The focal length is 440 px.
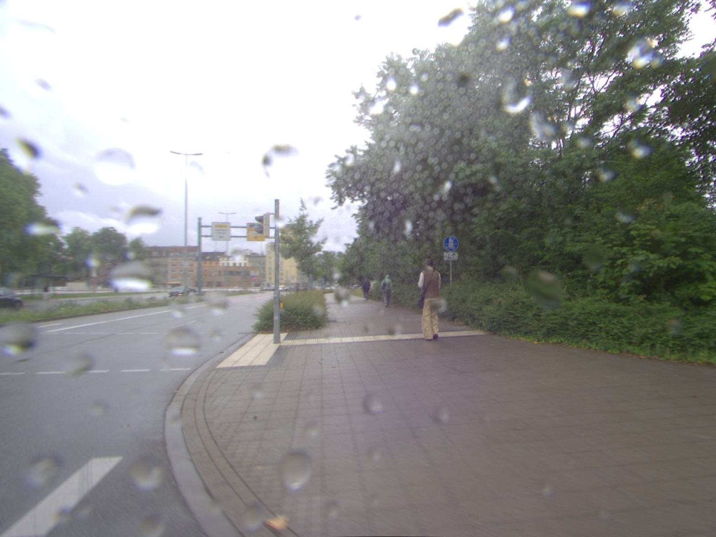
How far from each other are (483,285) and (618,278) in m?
6.25

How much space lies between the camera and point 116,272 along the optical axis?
255 feet

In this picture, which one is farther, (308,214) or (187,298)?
(187,298)

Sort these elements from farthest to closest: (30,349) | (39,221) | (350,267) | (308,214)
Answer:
(350,267)
(39,221)
(308,214)
(30,349)

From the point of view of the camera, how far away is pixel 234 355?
9473 mm

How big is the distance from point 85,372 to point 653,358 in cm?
976

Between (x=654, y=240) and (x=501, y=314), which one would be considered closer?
(x=654, y=240)

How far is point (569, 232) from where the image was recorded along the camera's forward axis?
10573 mm

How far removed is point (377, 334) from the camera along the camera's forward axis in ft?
41.2

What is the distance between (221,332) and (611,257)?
1102 centimetres

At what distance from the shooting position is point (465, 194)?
66.8ft

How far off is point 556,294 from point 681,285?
250cm

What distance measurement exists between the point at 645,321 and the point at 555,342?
1918 mm

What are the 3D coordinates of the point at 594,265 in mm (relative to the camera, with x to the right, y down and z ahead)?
(5264, -72, 9450)

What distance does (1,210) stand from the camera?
139 ft

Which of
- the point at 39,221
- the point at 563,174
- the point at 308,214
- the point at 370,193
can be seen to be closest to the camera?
the point at 563,174

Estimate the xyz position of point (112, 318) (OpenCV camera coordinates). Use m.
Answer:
(-10.11, 1.99, 18.82)

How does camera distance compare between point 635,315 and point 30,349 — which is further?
point 30,349

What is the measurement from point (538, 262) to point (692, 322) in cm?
473

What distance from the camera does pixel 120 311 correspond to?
75.6 feet

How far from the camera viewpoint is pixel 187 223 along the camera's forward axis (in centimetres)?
3880

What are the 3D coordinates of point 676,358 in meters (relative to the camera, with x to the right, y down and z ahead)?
(5.32, 1.45, 7.00)

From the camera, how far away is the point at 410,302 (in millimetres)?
21368
